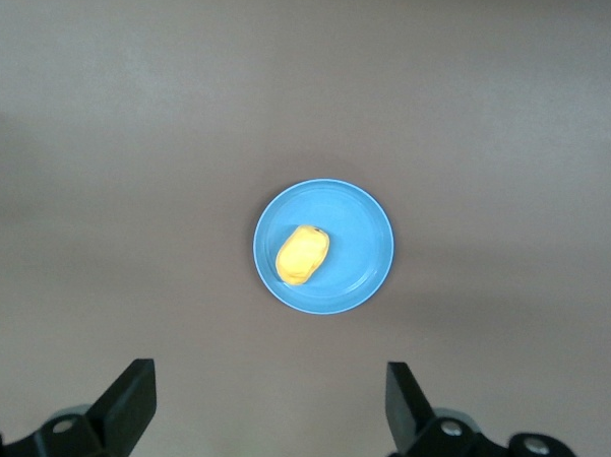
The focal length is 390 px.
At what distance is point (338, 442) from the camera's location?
0.643 m

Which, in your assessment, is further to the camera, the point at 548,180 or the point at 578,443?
the point at 578,443

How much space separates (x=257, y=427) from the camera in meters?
0.639

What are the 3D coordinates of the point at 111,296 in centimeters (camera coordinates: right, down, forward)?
(-29.7, 10.3, 59.6)

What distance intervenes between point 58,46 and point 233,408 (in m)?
0.593

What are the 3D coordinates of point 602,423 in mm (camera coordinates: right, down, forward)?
(474, 313, 632)

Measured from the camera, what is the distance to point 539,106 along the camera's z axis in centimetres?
54.0

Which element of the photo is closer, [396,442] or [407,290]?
[396,442]

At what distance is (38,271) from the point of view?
58.9 cm

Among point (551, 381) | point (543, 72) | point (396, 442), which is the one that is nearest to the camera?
point (396, 442)

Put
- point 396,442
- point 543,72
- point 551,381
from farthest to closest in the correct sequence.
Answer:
point 551,381 → point 543,72 → point 396,442

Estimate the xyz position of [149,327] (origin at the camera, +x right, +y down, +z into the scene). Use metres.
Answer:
(-0.241, 0.154, 0.606)

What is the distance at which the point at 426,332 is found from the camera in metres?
0.606

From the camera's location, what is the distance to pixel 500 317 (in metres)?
0.600

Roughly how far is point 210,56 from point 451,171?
37.0 cm

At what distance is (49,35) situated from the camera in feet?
1.714

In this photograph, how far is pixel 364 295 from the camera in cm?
57.2

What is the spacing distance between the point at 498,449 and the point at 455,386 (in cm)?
58.2

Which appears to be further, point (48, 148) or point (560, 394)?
point (560, 394)

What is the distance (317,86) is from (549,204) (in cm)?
37.2

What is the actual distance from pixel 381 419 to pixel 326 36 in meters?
0.586

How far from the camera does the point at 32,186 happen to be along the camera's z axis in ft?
1.847

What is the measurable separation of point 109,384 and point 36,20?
54.4 cm
